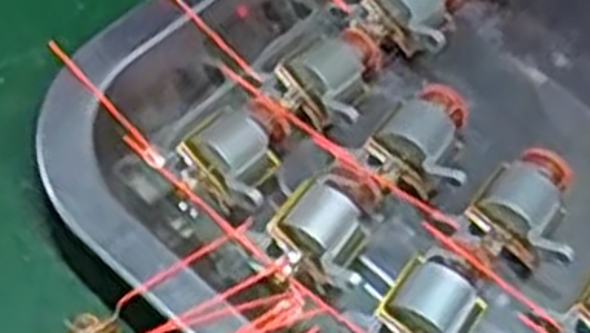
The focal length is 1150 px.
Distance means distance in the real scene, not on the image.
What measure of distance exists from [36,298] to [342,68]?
0.091 metres

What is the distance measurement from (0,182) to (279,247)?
0.226 feet

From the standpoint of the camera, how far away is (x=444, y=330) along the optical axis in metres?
0.243

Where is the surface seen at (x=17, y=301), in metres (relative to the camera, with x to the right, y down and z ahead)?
(-0.061, 0.030, 0.252)

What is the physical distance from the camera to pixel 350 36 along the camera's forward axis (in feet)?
0.953

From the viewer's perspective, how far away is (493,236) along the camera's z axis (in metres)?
0.258

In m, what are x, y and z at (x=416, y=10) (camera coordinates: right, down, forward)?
(0.031, -0.039, 0.294)

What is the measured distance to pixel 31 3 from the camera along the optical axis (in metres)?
0.299

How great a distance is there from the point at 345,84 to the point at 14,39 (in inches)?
3.40

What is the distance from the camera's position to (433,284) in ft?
0.814

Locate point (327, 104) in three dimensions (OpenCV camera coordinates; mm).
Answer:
(8, -15, 274)

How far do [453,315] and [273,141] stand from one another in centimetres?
6.2

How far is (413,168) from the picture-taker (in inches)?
10.50

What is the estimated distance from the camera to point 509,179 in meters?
0.266

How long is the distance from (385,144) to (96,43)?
7.2 cm

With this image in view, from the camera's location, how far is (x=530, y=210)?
261mm

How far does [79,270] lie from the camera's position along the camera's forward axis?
0.260m
